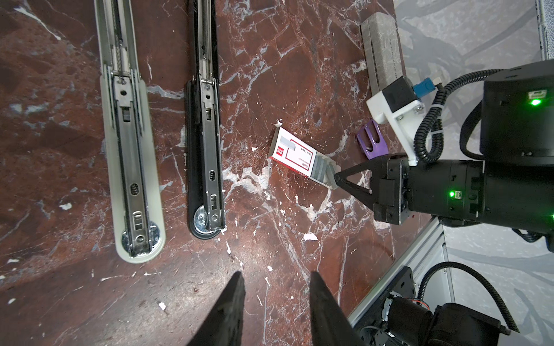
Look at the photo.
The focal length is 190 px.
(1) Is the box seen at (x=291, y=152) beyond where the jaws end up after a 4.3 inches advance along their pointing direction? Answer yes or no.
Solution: Yes.
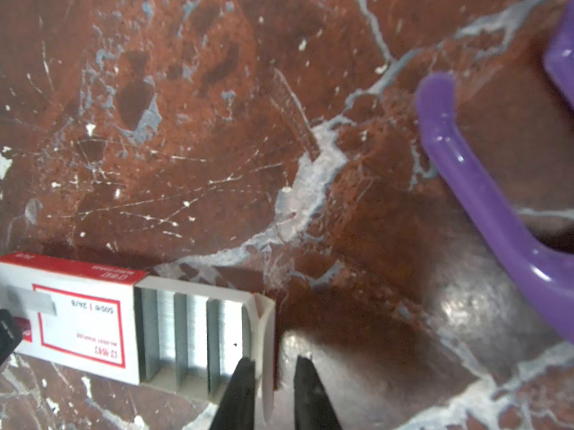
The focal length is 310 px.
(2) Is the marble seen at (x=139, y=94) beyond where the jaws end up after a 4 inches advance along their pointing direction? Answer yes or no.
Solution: No.
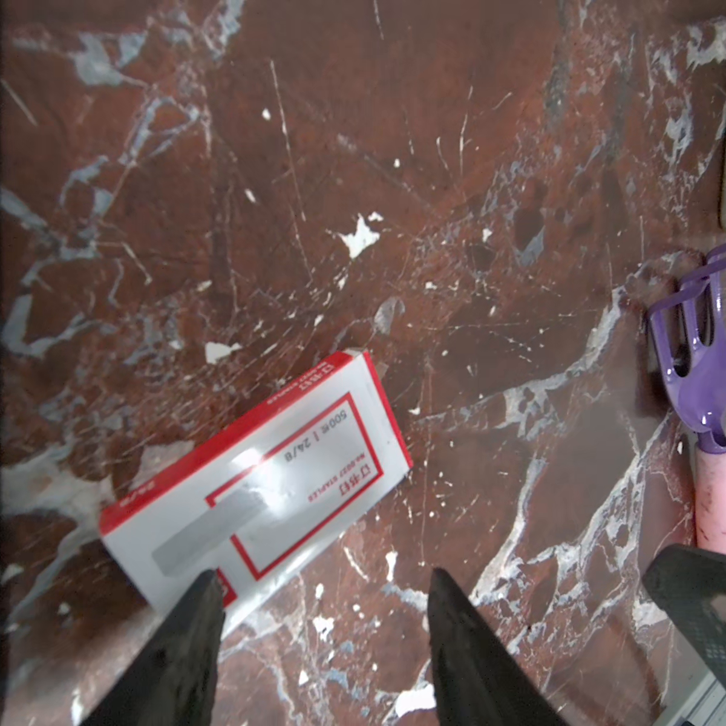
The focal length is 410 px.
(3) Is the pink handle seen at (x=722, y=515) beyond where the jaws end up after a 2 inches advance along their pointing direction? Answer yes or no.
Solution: Yes.
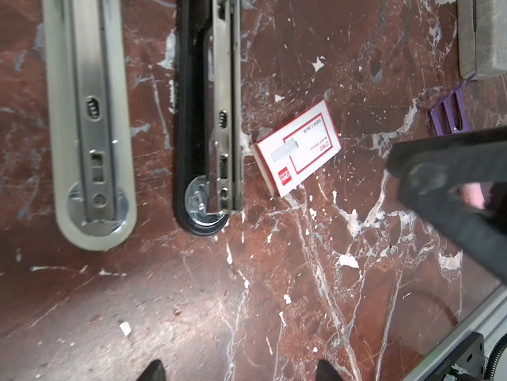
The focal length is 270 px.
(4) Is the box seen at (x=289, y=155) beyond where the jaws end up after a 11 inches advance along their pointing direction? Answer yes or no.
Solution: No.
